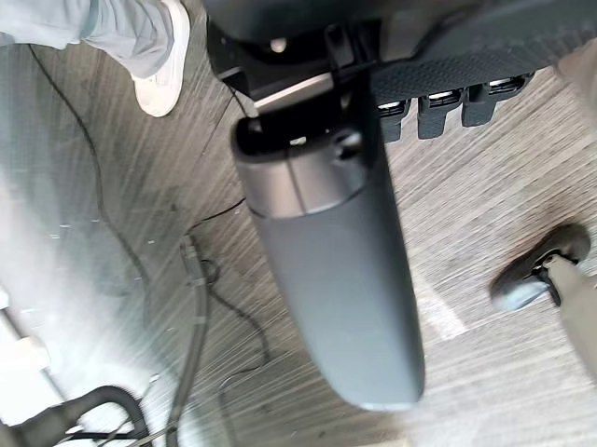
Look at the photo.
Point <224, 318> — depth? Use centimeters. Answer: approx. 91.2 cm
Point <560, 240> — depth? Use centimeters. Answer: approx. 52.4 cm
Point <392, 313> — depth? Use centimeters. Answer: approx. 5.6 cm
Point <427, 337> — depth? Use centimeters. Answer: approx. 71.4 cm
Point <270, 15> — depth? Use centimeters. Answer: approx. 4.1 cm
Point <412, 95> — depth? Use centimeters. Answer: approx. 7.2 cm
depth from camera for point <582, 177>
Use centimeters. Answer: approx. 51.1 cm
